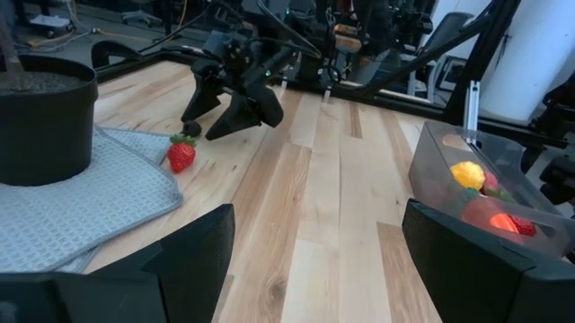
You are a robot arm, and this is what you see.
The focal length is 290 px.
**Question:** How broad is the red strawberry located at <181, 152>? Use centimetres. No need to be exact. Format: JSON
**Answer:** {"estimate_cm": 3}

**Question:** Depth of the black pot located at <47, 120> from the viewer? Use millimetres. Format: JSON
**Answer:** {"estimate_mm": 257}

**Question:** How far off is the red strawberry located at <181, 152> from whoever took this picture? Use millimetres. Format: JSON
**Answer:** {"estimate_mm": 355}

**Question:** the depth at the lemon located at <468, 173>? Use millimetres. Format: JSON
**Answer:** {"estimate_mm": 388}

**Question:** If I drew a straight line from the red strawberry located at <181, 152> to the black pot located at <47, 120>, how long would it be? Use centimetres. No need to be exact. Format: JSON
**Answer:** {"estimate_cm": 13}

